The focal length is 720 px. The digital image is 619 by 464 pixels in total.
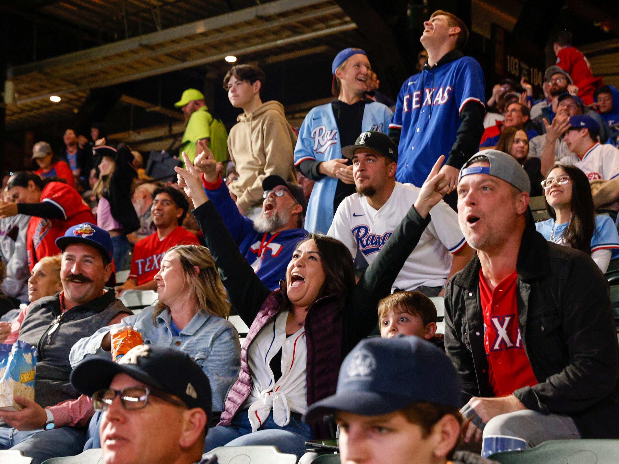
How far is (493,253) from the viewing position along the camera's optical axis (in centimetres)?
252

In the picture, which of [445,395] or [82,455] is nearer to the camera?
[445,395]

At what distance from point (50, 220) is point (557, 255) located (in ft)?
14.2

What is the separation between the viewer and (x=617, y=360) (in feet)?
7.30

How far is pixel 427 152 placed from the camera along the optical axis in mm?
4248

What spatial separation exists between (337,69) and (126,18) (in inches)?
350

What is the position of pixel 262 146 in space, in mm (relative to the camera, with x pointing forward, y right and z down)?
(5487, -358, -650)

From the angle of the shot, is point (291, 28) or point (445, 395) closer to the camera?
point (445, 395)

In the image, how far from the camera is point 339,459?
209cm

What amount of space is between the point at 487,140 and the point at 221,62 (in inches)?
294

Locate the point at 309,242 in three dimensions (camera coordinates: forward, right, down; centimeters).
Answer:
(313, 0, 4)

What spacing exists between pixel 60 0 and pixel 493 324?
12271 millimetres

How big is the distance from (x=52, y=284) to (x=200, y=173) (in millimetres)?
1109

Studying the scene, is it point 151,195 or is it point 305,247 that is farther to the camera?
point 151,195

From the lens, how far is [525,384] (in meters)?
2.41

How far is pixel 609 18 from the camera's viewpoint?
12.3 metres

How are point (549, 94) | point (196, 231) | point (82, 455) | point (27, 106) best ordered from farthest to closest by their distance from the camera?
1. point (27, 106)
2. point (549, 94)
3. point (196, 231)
4. point (82, 455)

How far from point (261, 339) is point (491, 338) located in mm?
996

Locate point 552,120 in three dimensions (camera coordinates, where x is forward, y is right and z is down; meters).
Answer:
(7.12, 2.40, -1.10)

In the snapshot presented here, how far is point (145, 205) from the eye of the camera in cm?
717

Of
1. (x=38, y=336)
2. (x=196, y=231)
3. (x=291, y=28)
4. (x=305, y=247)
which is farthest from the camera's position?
(x=291, y=28)

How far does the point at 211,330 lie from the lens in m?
3.24

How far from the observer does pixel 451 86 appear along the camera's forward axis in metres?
4.26
